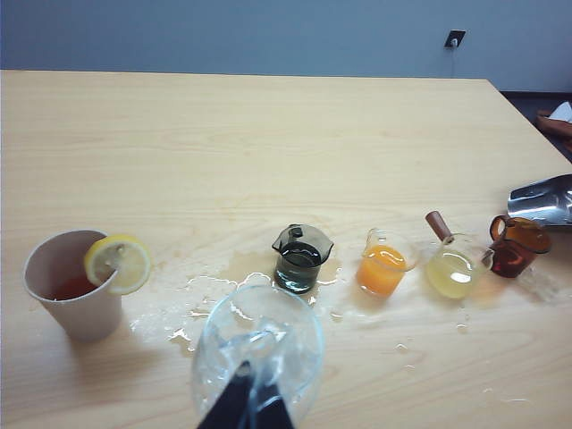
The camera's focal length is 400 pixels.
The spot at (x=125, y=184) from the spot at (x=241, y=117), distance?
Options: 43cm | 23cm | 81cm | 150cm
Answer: 23cm
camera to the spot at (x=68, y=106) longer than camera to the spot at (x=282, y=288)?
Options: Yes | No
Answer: Yes
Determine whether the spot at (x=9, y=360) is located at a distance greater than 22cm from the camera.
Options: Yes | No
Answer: Yes
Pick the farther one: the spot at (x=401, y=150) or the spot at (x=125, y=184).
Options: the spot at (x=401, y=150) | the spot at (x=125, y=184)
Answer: the spot at (x=401, y=150)
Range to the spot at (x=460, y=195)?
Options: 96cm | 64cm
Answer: 64cm
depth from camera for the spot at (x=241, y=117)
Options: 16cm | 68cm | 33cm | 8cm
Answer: 68cm
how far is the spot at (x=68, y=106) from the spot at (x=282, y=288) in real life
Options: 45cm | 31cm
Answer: 45cm
